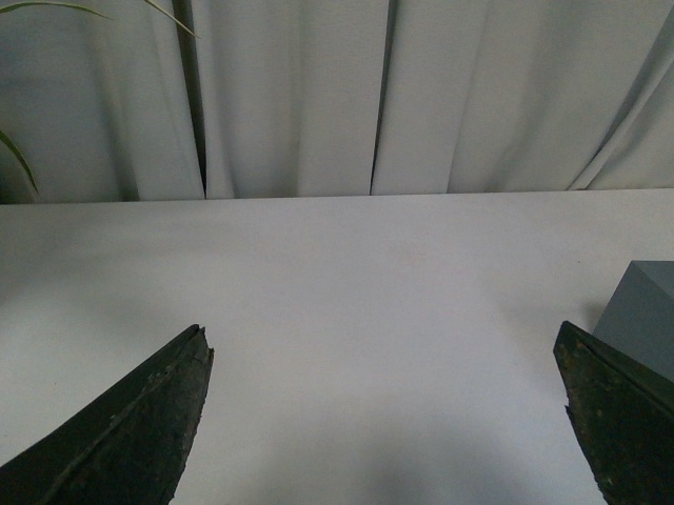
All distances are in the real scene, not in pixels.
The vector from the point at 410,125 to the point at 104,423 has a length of 49 cm.
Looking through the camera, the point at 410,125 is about 50 cm away.
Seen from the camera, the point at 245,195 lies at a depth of 56 cm.
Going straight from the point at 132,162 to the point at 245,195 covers 14 cm.
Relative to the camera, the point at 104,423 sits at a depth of 7 cm.
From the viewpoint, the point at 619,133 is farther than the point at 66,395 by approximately 24 cm.
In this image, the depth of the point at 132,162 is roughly 50 cm.
